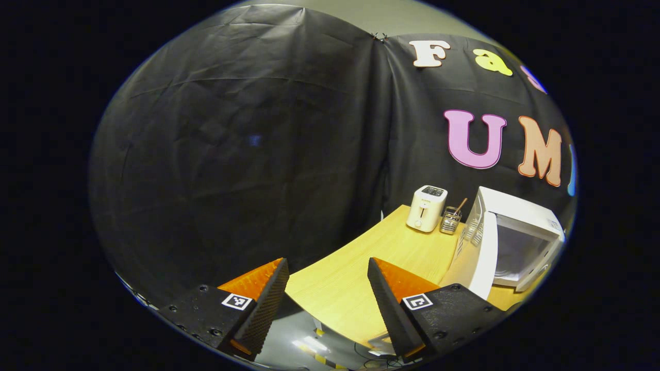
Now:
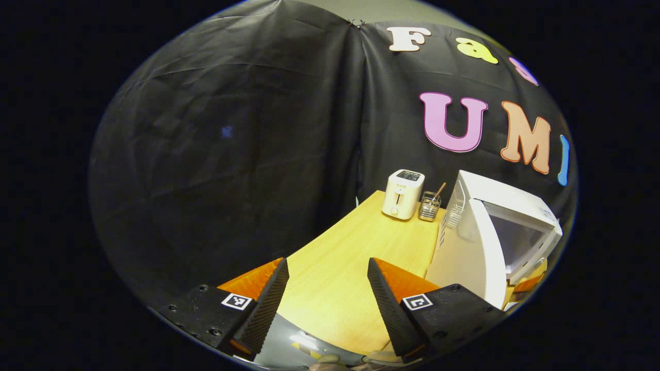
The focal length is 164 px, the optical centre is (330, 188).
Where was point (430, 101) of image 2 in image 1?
[454, 118]
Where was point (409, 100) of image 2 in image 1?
[433, 117]
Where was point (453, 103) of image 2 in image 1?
[475, 120]
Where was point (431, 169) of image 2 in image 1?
[453, 186]
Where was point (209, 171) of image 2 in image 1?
[251, 178]
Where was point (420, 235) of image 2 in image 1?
[440, 247]
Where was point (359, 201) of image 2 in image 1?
[384, 214]
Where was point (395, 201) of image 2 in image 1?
[419, 215]
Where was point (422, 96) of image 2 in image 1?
[446, 113]
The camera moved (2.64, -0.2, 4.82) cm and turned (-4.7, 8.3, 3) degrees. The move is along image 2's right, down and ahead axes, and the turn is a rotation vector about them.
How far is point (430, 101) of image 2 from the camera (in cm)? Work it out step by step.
Match in image 1: (454, 118)
Lens distortion: too large to triangulate
Depth by eye ≈ 53.7 cm
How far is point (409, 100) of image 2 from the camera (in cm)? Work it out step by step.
Match in image 1: (433, 117)
Lens distortion: too large to triangulate
Depth by eye ≈ 61.3 cm
